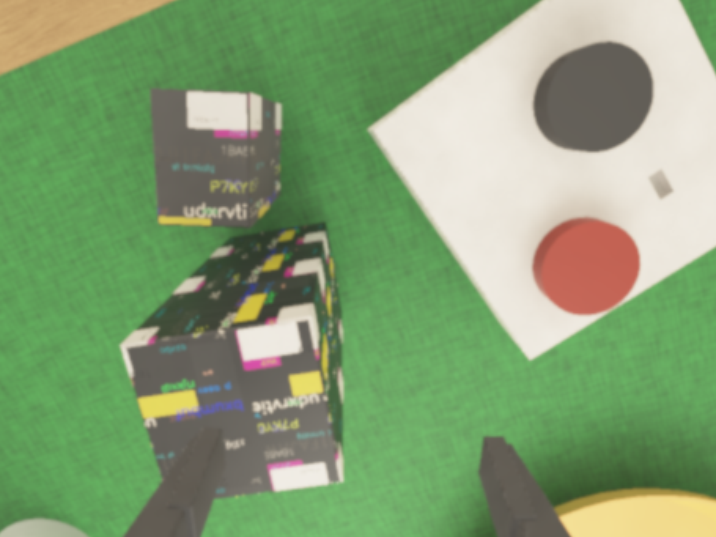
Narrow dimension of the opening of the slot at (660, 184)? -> 0.8 cm
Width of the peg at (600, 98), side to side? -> 4.8 cm
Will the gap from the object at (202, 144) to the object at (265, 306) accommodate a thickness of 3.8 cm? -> No
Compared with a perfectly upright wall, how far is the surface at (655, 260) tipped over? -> 90 deg
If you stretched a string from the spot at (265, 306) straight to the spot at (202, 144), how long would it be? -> 7.1 cm
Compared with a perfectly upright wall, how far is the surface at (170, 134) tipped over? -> 90 deg
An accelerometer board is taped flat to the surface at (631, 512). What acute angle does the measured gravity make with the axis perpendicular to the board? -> 0 deg
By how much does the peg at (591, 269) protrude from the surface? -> 1.2 cm
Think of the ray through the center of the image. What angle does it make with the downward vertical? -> 17 deg
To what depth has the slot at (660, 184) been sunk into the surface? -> 0.7 cm
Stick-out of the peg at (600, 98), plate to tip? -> 1.6 cm
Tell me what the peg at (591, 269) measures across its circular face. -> 5.0 cm
